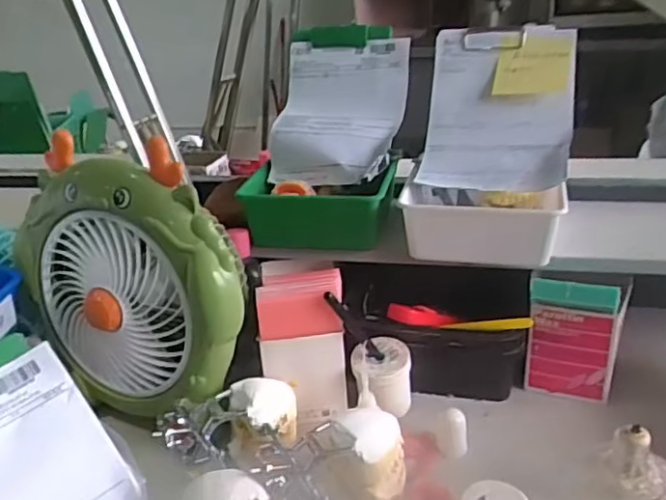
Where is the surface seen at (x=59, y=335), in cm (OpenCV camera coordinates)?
(-27.3, 8.5, 62.0)

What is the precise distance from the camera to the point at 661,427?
2.083 ft

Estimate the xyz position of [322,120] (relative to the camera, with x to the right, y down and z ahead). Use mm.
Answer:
(-12, -148, 710)

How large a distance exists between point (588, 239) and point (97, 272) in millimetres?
813

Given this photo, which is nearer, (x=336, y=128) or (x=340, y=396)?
(x=340, y=396)

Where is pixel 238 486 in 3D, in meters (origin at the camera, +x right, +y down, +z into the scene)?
(-0.068, 0.170, 0.448)

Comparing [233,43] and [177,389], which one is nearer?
[177,389]

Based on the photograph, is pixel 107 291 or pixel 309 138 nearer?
pixel 107 291

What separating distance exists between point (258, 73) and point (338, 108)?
0.898ft

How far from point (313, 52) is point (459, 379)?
0.402 m

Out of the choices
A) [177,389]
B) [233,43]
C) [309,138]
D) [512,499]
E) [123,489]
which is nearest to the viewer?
[123,489]

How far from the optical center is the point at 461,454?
0.549m

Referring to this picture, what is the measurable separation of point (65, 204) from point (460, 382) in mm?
410

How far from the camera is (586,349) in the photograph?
1.940ft

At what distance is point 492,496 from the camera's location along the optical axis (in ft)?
1.509

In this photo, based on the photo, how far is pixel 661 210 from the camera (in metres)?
0.914

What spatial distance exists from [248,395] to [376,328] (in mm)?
152

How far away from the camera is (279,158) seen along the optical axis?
695mm

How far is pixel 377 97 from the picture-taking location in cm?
69.9

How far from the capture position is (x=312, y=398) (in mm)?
594

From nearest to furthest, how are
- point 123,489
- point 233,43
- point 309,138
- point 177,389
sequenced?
point 123,489 < point 177,389 < point 309,138 < point 233,43

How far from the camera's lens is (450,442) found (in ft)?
1.799

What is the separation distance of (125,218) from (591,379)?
461mm
